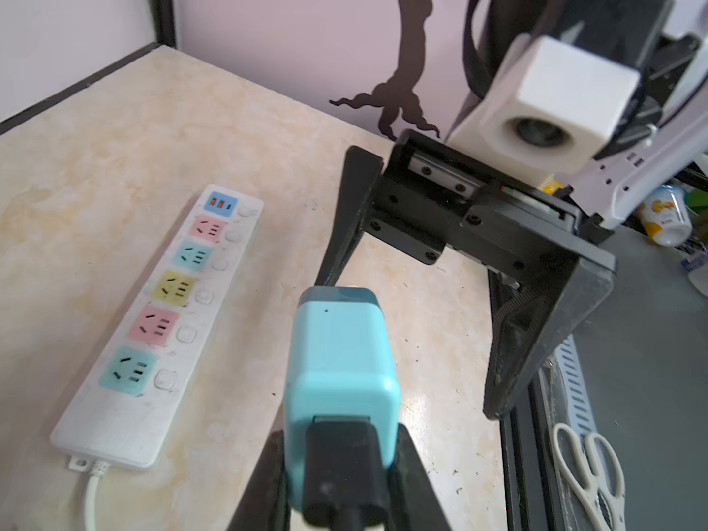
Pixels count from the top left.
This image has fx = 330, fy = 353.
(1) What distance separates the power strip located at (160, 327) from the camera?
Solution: 30 cm.
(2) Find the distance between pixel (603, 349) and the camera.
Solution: 52 cm.
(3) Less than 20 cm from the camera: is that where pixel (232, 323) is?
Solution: No.
